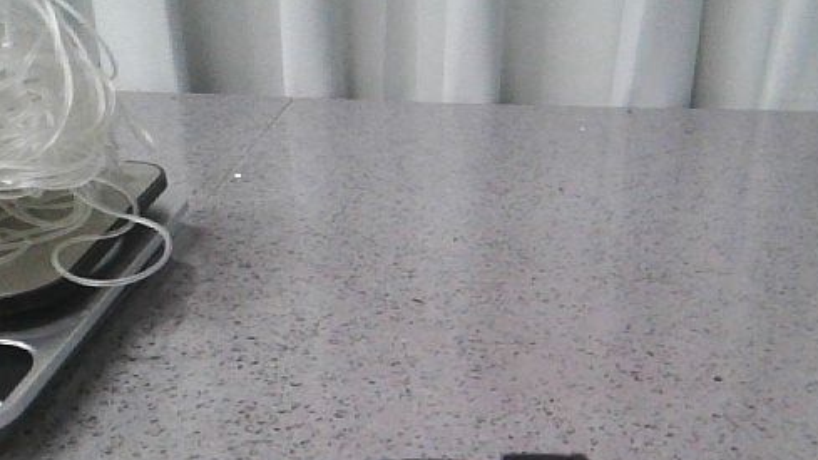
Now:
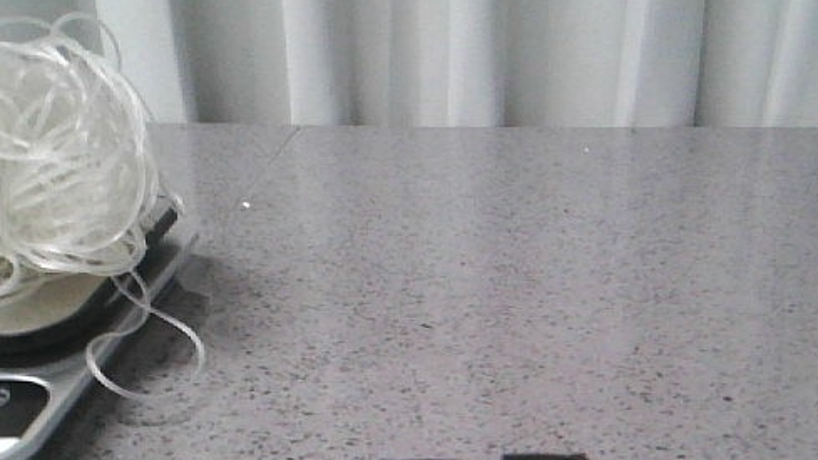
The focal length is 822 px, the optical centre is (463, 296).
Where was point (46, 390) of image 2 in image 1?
[30, 355]
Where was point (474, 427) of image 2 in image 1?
[463, 402]
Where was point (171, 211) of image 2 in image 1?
[161, 179]
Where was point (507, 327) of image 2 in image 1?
[498, 303]
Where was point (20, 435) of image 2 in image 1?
[3, 399]
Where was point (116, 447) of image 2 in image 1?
[100, 413]
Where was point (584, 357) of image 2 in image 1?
[575, 334]
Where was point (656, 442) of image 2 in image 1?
[645, 420]
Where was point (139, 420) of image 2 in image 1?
[125, 387]
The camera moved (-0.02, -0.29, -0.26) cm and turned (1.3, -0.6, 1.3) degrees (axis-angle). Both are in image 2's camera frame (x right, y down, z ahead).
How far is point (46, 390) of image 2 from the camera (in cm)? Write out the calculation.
Match in image 1: (30, 355)
Lens distortion: small
Without the rotation = (30, 355) rotated by (-1.3, 0.6, -1.3) degrees = (42, 383)
Shift in y = 383 − 390 = -7 px, too small to triangulate
Depth by eye ≈ 27.6 cm
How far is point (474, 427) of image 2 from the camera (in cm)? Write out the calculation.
Match in image 1: (463, 402)
Lens distortion: small
Without the rotation = (463, 402) rotated by (-1.3, 0.6, -1.3) degrees = (474, 421)
Shift in y = 421 − 427 = -6 px, too small to triangulate
Depth by eye ≈ 29.3 cm
